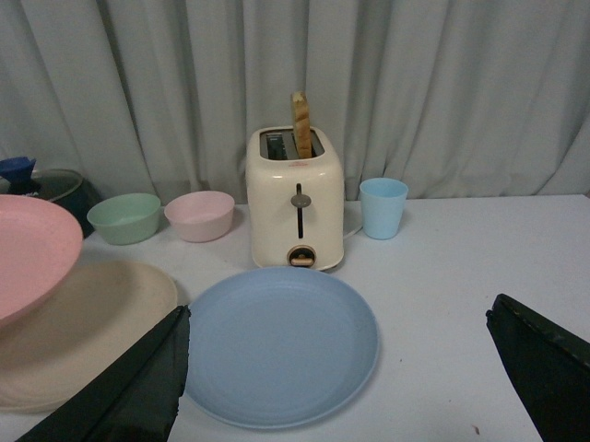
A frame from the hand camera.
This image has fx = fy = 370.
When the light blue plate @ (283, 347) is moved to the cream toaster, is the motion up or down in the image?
up

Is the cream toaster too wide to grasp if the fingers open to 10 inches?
no

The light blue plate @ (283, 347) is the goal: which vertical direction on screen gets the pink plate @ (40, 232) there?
down

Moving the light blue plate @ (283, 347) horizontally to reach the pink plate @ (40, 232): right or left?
left

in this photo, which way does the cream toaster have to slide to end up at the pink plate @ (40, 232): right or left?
left

